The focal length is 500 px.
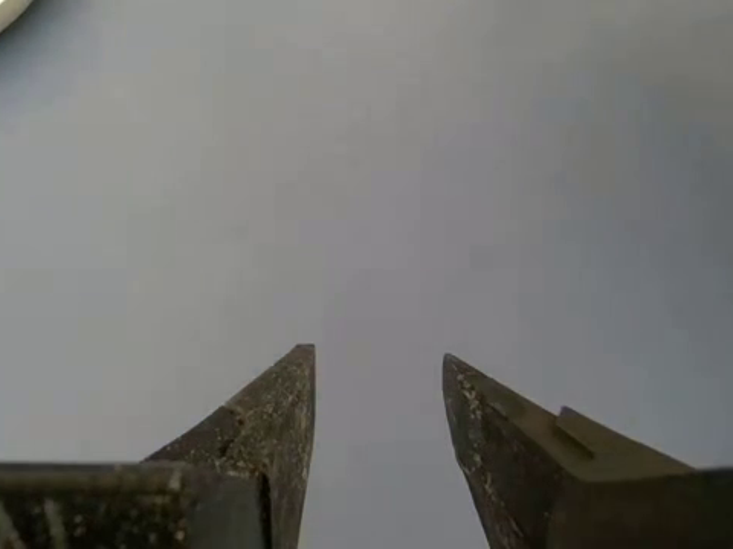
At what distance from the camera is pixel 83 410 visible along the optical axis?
0.207 metres

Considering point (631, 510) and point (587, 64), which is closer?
point (631, 510)

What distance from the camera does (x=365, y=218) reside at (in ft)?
0.780

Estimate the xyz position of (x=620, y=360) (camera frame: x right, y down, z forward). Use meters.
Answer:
(0.106, 0.036, 0.216)

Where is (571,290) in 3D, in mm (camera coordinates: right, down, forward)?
(90, 7, 227)

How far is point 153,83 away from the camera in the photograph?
0.264m

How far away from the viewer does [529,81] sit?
26.3 centimetres

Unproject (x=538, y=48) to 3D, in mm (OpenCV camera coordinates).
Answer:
(90, -120, 270)

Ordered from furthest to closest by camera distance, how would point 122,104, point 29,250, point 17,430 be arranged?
point 122,104 > point 29,250 > point 17,430

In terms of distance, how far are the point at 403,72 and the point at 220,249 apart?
0.441ft

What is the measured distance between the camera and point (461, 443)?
0.313 feet

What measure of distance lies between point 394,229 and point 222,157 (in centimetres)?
9.5

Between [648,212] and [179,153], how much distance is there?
228 millimetres

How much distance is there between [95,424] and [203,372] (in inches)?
2.04

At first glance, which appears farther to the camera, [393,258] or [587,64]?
[587,64]

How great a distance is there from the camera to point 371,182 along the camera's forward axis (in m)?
0.244

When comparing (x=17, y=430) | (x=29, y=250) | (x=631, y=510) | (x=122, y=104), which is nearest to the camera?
(x=631, y=510)

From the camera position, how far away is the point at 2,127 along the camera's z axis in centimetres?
25.5

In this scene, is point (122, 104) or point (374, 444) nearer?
point (374, 444)

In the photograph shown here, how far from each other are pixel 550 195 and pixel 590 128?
0.043m

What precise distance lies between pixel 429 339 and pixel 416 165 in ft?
0.284

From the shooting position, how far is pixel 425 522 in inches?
7.67

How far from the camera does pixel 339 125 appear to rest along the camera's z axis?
25.5cm
